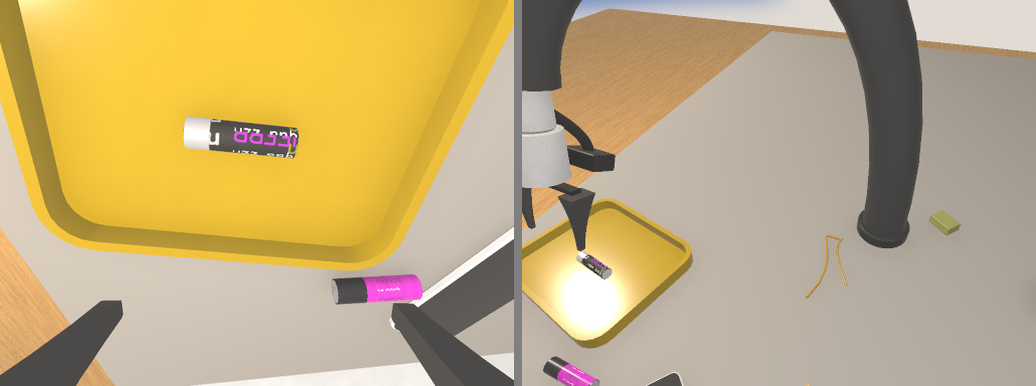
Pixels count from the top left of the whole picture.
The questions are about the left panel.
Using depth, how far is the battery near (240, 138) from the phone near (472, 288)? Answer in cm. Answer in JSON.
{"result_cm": 24.8}
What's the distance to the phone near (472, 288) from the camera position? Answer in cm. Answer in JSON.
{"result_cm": 24.2}
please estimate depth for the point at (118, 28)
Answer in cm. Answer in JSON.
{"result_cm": 14.1}
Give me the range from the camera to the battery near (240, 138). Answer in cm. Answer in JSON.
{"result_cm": 15.4}
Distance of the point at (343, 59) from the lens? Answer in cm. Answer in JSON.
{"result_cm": 15.2}
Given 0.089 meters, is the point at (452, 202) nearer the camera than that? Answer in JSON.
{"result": false}
